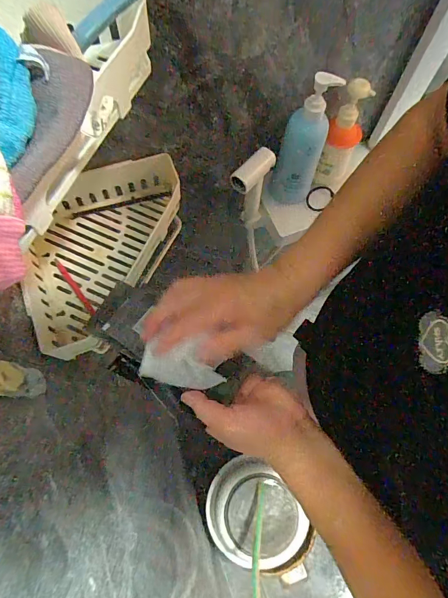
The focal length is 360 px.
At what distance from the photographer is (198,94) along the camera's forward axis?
504 millimetres

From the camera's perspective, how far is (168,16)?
0.390 m

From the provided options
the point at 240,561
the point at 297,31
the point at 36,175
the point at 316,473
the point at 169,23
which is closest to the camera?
the point at 36,175

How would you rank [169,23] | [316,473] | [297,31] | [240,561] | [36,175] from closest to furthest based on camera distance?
1. [36,175]
2. [316,473]
3. [169,23]
4. [297,31]
5. [240,561]

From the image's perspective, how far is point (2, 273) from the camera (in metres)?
0.214

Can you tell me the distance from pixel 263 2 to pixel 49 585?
0.635 metres

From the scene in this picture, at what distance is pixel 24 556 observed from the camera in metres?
0.291

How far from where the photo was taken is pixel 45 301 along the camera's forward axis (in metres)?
0.525

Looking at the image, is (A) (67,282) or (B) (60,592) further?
(A) (67,282)

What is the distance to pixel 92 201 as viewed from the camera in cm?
58.5

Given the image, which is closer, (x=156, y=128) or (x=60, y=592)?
(x=60, y=592)

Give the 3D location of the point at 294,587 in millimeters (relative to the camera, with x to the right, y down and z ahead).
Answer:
(286, 1171, 1469)

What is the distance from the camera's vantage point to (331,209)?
0.378 metres

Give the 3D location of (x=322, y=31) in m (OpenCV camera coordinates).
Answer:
(0.136, -0.371, 0.502)

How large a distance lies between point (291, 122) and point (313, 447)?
1.509 ft

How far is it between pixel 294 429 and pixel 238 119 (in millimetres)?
460

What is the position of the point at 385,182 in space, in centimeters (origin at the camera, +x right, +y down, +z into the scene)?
(15.5, -11.1, 34.8)

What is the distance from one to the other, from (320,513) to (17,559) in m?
0.245

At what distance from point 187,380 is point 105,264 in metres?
0.282

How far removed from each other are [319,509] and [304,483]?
2.3 centimetres

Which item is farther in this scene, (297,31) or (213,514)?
(213,514)

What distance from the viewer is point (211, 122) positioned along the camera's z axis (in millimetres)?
554

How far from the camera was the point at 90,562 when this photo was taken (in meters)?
0.391
